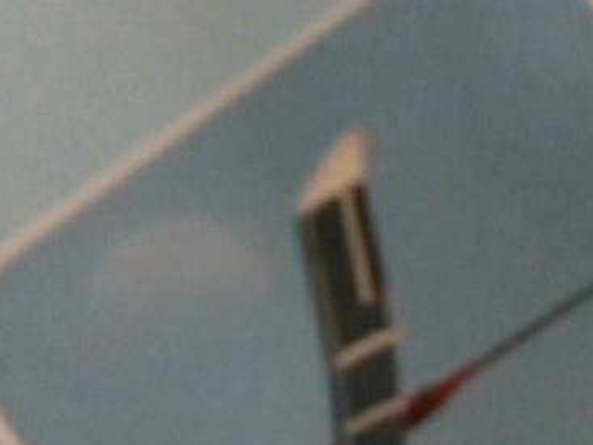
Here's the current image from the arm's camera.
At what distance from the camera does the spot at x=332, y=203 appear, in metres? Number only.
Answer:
0.050
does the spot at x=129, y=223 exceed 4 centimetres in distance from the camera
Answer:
yes
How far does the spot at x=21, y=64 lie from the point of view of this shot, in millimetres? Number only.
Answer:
50
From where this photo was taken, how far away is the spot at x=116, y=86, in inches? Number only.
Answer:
2.0
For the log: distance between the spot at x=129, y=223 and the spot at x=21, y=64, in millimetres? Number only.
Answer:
10
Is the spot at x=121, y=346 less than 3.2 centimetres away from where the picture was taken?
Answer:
no
